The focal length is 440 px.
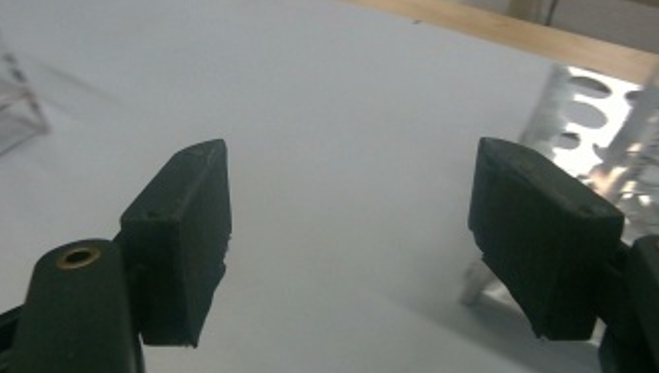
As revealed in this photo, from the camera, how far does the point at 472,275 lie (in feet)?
0.648

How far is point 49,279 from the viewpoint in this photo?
0.210 feet

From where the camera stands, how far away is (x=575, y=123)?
7.11 inches

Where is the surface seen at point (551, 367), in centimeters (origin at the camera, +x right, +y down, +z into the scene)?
(9.3, 7.6, 18.7)

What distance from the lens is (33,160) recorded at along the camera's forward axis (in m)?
0.255

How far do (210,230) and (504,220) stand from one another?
0.057 m

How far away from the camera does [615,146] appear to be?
0.171 meters

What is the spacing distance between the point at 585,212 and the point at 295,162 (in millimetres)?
204

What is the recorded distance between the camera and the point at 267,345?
0.616ft

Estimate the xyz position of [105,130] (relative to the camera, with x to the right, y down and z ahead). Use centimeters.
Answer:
(-14.4, -3.6, 27.6)

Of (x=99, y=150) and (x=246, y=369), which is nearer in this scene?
(x=246, y=369)

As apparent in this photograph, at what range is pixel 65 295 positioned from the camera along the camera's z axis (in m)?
0.061

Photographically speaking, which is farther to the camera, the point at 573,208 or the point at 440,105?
the point at 440,105

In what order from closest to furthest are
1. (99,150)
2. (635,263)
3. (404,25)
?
(635,263) → (99,150) → (404,25)

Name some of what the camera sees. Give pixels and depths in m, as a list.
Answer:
- metal rack (599, 105): 0.189 m

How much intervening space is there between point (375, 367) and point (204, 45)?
0.915 feet

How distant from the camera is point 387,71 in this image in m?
0.333

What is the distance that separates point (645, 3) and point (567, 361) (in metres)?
1.411
